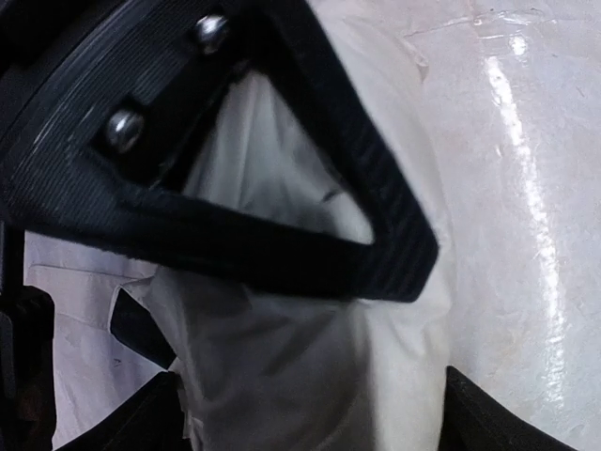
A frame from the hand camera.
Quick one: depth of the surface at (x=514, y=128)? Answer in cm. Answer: 9.7 cm
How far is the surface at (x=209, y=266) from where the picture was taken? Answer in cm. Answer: 5.5 cm
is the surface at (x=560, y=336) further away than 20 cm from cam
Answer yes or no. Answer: no
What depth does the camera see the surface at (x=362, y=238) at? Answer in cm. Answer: 6.6 cm
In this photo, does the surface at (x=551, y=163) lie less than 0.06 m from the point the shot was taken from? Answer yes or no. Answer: no
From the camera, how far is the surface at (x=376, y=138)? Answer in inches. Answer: 2.5 in
